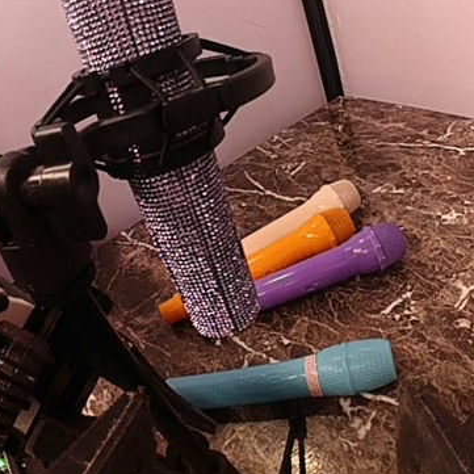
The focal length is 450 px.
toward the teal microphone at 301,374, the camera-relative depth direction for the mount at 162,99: farther
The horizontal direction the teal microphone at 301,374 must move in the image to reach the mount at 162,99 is left.
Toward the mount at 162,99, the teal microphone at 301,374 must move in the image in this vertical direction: up.
